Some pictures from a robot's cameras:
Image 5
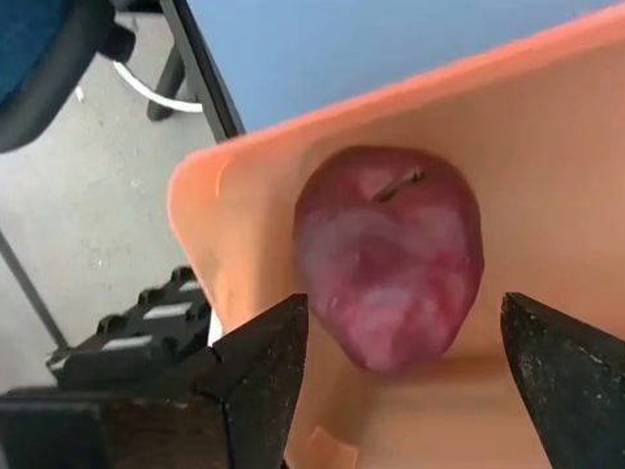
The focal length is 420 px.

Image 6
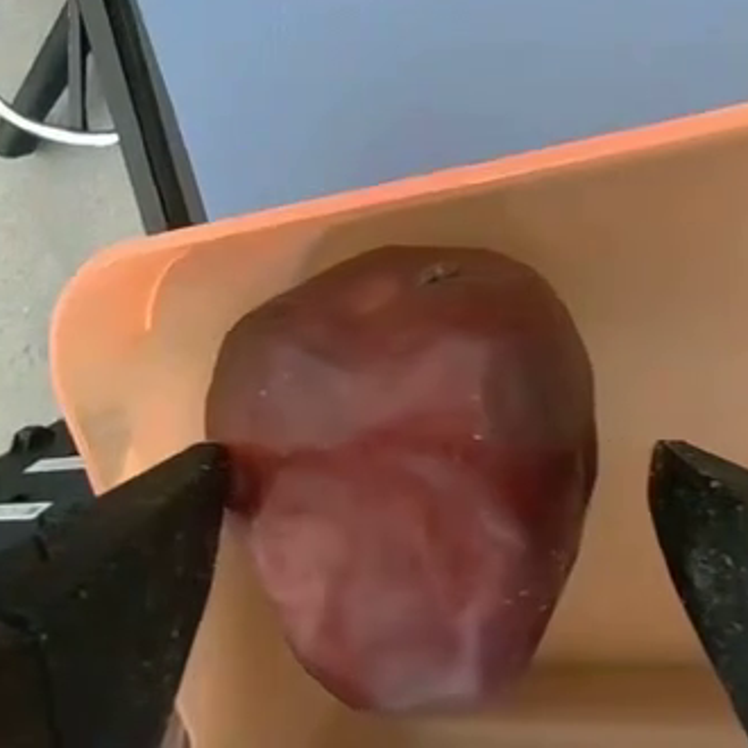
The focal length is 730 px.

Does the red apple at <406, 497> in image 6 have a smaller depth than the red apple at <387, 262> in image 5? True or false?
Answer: True
